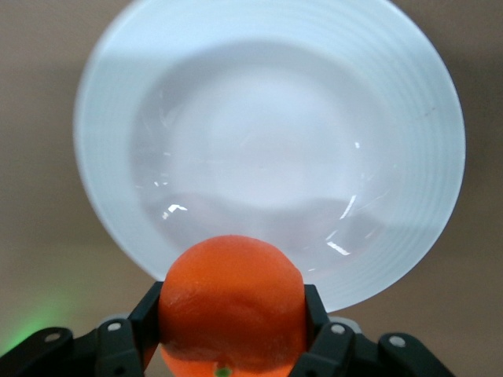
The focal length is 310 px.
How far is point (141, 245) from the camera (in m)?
0.214
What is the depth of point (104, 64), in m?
0.155
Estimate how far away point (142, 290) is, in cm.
28.2
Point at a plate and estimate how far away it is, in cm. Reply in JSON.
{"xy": [295, 125], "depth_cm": 17.5}
